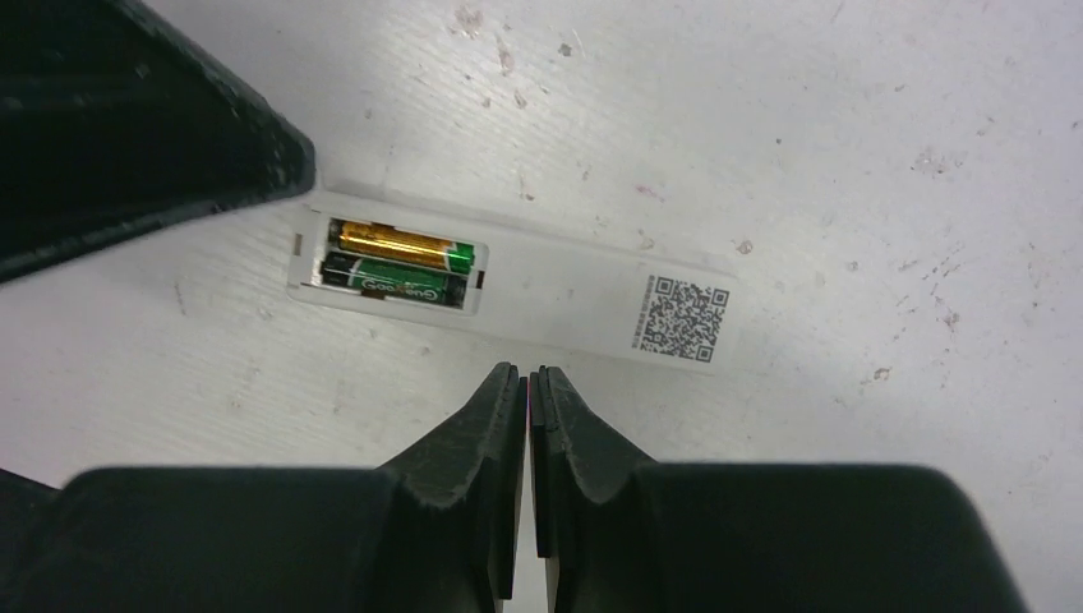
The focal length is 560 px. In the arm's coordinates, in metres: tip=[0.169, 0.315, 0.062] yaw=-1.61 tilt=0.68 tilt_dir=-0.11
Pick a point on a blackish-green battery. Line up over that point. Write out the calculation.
Blackish-green battery: at (348, 271)
Where the gripper would land: (521, 341)
Gap right in the image ≈ -0.056 m
Gap up in the image ≈ 0.023 m
Image right, in the arm's axes = (cos(yaw), sin(yaw)) = (cos(-1.61), sin(-1.61)) = (-0.039, -0.999)
Image up, in the arm's axes = (-sin(yaw), cos(yaw)) = (0.999, -0.039)
Move = gap right · image right + gap up · image up = -0.056 · (-0.039, -0.999) + 0.023 · (0.999, -0.039) = (0.025, 0.055) m
Target = tip + move = (0.169, 0.315) + (0.025, 0.055) = (0.194, 0.370) m
Distance to move = √(0.025² + 0.055²) = 0.060 m
Lined up before moving (within 0.02 m)? 0.060 ≥ 0.02, so no
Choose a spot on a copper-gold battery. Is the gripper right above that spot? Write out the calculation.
Copper-gold battery: at (371, 239)
Where the gripper would land: (521, 341)
Gap right in the image ≈ -0.047 m
Gap up in the image ≈ 0.033 m
Image right, in the arm's axes = (cos(yaw), sin(yaw)) = (cos(-1.61), sin(-1.61)) = (-0.039, -0.999)
Image up, in the arm's axes = (-sin(yaw), cos(yaw)) = (0.999, -0.039)
Move = gap right · image right + gap up · image up = -0.047 · (-0.039, -0.999) + 0.033 · (0.999, -0.039) = (0.035, 0.046) m
Target = tip + move = (0.169, 0.315) + (0.035, 0.046) = (0.204, 0.361) m
Distance to move = √(0.035² + 0.046²) = 0.058 m
Lined up (within 0.02 m)? 0.058 ≥ 0.02, so no
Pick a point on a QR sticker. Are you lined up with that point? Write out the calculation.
QR sticker: at (678, 326)
Where the gripper would land: (521, 341)
Gap right in the image ≈ 0.052 m
Gap up in the image ≈ 0.004 m
Image right, in the arm's axes = (cos(yaw), sin(yaw)) = (cos(-1.61), sin(-1.61)) = (-0.039, -0.999)
Image up, in the arm's axes = (-sin(yaw), cos(yaw)) = (0.999, -0.039)
Move = gap right · image right + gap up · image up = 0.052 · (-0.039, -0.999) + 0.004 · (0.999, -0.039) = (0.002, -0.052) m
Target = tip + move = (0.169, 0.315) + (0.002, -0.052) = (0.171, 0.263) m
Distance to move = √(0.002² + (-0.052)²) = 0.052 m
Lined up (within 0.02 m)? 0.052 ≥ 0.02, so no
